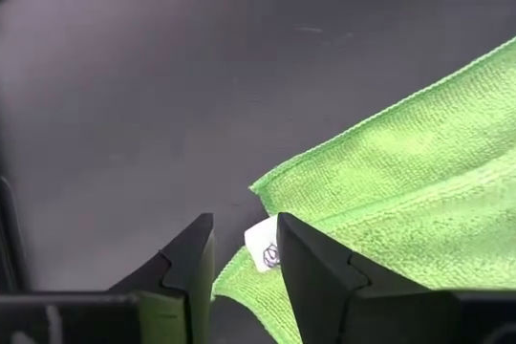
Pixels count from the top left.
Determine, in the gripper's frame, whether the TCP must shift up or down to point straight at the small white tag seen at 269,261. In gripper coordinates, pointing straight at the small white tag seen at 269,261 requires the gripper to move down.
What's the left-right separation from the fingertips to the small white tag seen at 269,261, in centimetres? 1.2 centimetres to the right or so.
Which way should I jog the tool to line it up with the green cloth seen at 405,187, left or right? The answer is right.
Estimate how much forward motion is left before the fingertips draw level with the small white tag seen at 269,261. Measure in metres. The small white tag seen at 269,261 is 0.018 metres ahead.
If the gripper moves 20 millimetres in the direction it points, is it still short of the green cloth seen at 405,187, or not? Yes
